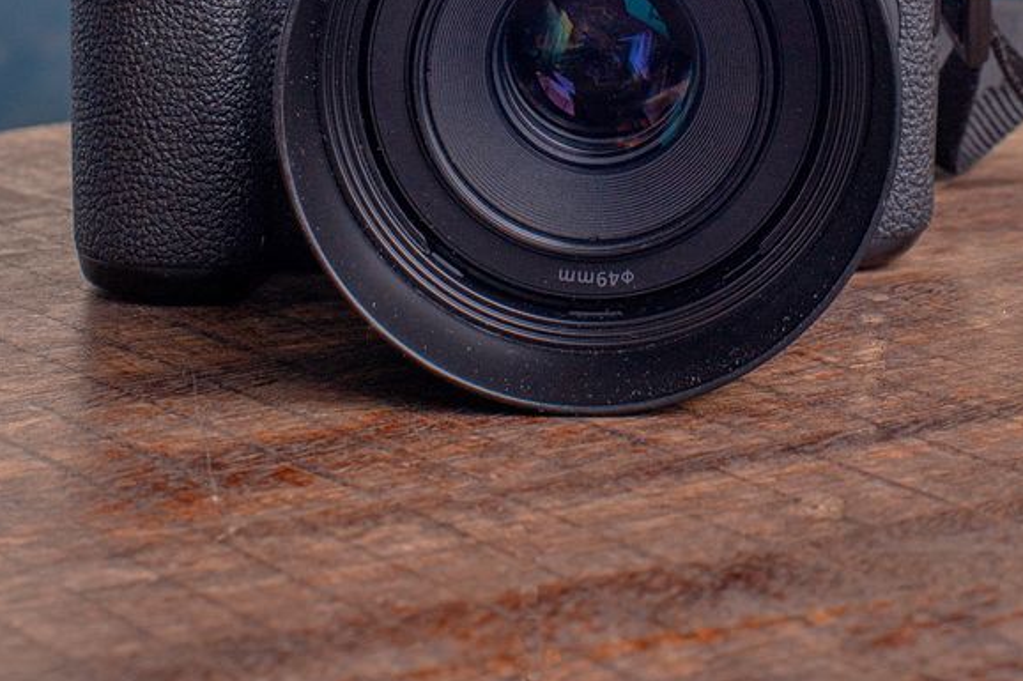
Q1. Say the depth of the camera lens at pixel (586,103).
A) 19in B) 193in C) 41in D) 89in
A1. A

Q2. depth from camera for the front lens element
A) 33in B) 19in
A2. B

Q3. From the camera, how far is the camera grip at pixel (186,46)?
A) 8in B) 13in C) 19in D) 5in
A3. C

Q4. What's the length of the vector from the front lens element at pixel (597,59) to the spot at (592,391)?
A4. 2in

Q5. camera to the spot at (131,190) distance pls
A) 19in B) 9in
A5. A

Q6. What's the distance from my viewpoint to the spot at (746,0)?
A) 18in B) 31in C) 11in
A6. A

